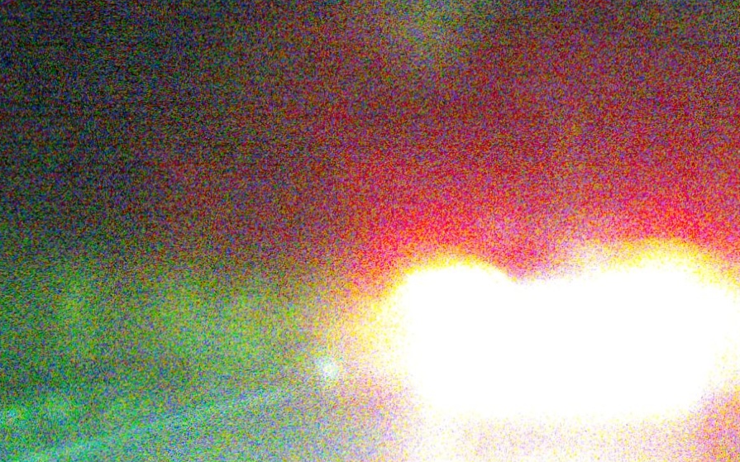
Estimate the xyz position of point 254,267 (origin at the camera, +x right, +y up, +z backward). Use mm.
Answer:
(-1619, -510, -39670)

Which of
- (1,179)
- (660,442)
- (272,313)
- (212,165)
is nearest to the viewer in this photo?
(660,442)

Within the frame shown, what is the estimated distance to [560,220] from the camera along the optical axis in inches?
655

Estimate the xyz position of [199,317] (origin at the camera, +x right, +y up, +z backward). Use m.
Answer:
(-2.34, -1.19, -38.95)

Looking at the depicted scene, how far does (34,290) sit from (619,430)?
1923cm

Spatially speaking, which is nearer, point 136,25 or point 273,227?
point 136,25

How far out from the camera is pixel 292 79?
35.9m

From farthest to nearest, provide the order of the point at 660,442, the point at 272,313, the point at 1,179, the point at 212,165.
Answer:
1. the point at 272,313
2. the point at 212,165
3. the point at 1,179
4. the point at 660,442

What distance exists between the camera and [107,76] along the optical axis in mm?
32012

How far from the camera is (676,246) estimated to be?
1653 centimetres

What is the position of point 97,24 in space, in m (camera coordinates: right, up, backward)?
(-3.03, 2.28, -31.62)

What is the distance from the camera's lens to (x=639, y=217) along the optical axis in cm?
1670

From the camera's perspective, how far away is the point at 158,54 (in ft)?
114

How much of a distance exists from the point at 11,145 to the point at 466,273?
2143 centimetres

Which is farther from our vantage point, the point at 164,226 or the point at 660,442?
the point at 164,226

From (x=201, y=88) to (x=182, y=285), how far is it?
5.34m

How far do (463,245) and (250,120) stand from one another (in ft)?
63.9

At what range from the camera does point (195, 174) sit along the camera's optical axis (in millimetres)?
34711

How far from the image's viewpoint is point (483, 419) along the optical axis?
1640 cm

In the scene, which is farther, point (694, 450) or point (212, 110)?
point (212, 110)

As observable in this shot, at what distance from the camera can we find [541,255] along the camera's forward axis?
16.4 m

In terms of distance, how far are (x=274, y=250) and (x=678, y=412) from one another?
78.1ft

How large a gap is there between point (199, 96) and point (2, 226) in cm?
358
